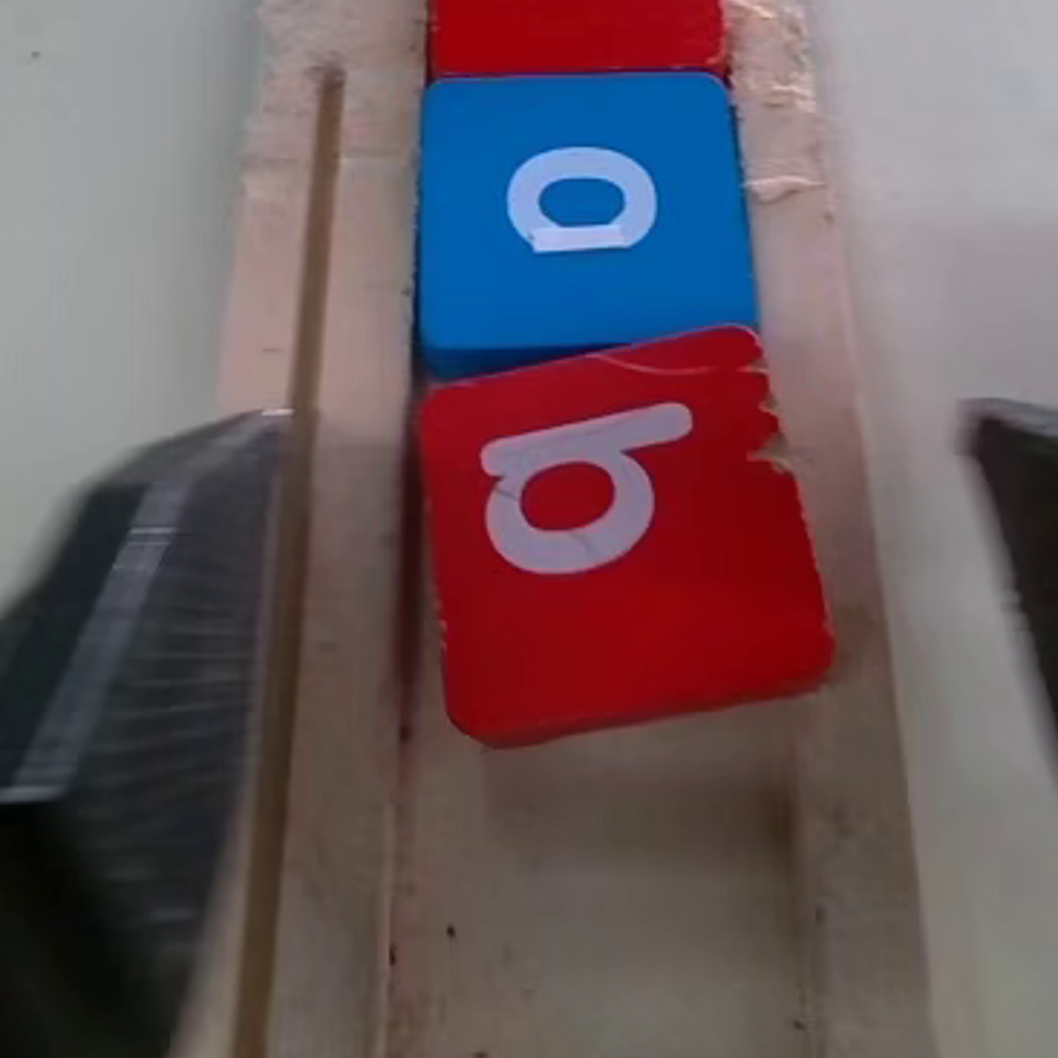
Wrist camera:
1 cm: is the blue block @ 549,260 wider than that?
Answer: Yes.
